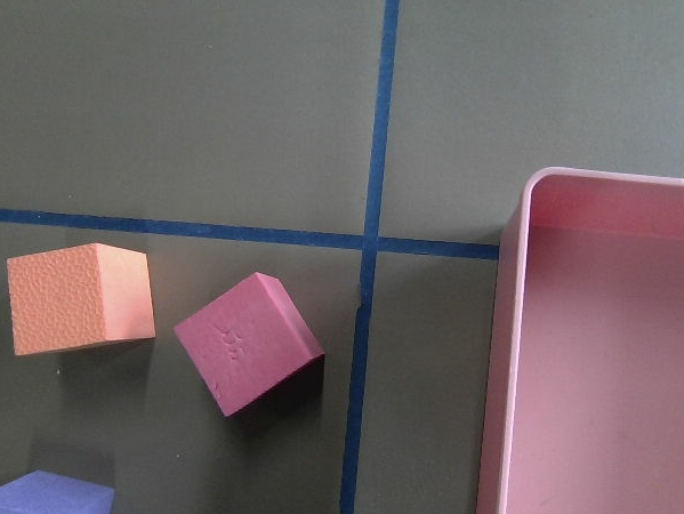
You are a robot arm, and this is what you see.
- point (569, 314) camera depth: 34 cm
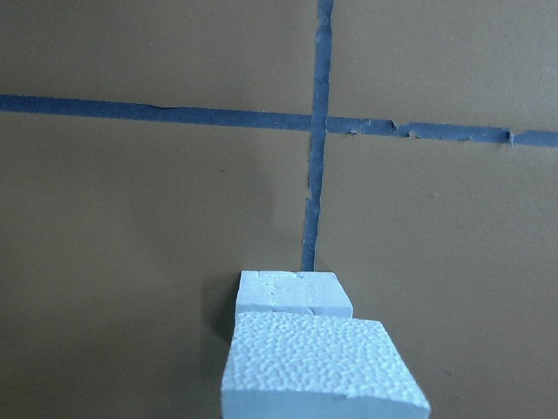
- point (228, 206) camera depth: 26 cm
